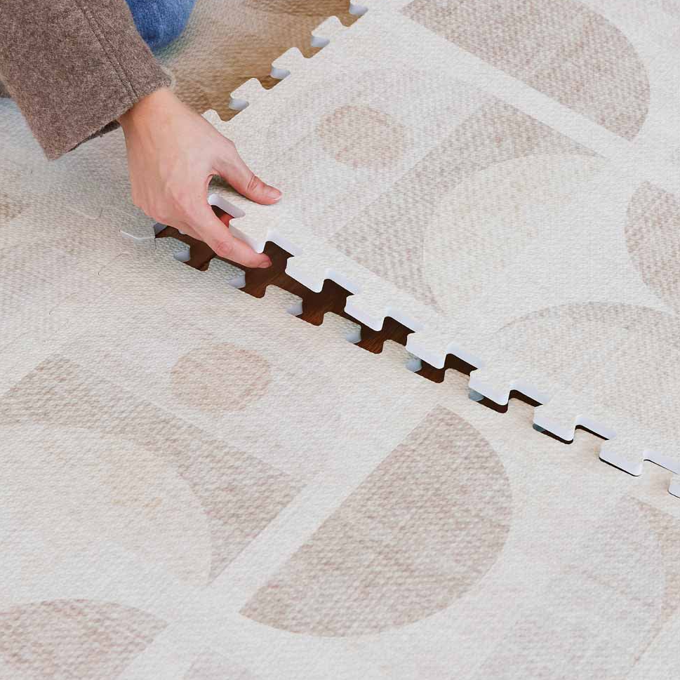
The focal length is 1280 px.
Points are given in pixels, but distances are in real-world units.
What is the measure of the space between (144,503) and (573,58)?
1.85 feet

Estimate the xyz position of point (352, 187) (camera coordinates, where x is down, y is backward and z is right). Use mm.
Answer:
(-124, -1044, 10)

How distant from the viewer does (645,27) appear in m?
1.17

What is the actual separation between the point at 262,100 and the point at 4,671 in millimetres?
520

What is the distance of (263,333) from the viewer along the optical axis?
3.25ft

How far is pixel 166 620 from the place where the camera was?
2.75ft

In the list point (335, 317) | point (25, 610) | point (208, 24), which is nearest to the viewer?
point (25, 610)

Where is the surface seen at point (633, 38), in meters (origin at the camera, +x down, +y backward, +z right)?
(-0.28, -1.16, 0.27)

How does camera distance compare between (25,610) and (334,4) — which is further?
(334,4)

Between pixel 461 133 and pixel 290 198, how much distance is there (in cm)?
17

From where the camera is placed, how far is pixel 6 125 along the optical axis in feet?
3.86

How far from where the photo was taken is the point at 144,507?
90 centimetres

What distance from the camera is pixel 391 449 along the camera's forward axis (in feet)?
2.99

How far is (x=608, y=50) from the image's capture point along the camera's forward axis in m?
1.15

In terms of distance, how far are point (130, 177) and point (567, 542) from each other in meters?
0.43

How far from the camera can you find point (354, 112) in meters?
1.10

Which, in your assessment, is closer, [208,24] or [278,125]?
[278,125]

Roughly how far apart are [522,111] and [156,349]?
382 mm

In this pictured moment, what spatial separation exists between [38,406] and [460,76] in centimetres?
46

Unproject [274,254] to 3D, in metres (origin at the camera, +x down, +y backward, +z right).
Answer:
(-0.07, -1.07, -0.05)

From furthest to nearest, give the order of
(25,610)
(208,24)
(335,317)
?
1. (208,24)
2. (335,317)
3. (25,610)

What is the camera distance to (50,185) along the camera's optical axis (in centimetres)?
112

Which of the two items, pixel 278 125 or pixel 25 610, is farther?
pixel 278 125
